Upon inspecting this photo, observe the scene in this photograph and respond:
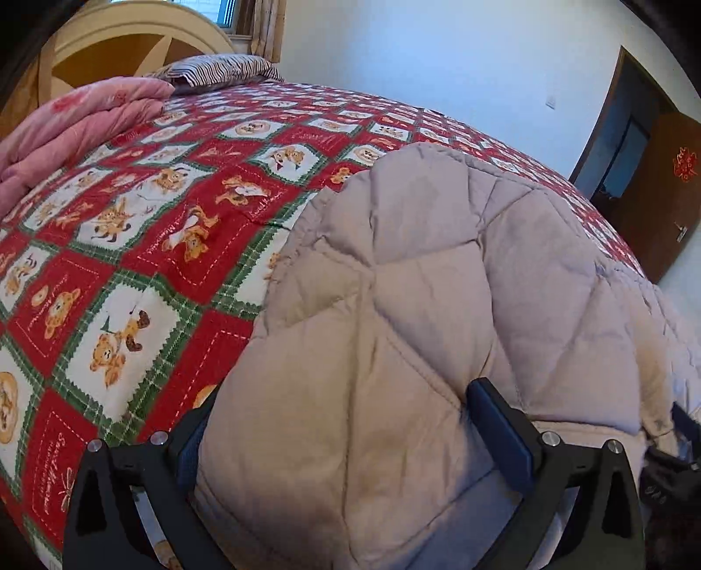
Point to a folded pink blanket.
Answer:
(74, 127)

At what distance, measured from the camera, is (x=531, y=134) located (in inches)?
56.23

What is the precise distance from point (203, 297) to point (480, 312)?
148mm

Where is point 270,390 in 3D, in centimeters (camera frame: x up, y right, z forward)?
(-2.8, -2.7, 8.1)

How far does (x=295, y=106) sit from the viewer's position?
505 millimetres

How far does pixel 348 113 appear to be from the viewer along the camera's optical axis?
1.718ft

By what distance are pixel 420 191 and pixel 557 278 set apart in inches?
3.66

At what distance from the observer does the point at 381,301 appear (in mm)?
108

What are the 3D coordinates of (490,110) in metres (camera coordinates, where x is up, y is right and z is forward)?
(1.397, 0.999, 1.409)

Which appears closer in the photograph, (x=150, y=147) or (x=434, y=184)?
(x=434, y=184)

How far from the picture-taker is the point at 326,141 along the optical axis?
32.9 cm

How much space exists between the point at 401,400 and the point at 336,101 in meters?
0.831

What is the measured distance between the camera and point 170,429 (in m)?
0.091

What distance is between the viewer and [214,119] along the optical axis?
1.224 feet

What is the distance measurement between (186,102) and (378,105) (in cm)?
62.0

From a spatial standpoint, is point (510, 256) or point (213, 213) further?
point (213, 213)

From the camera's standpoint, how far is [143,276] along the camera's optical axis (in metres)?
0.133
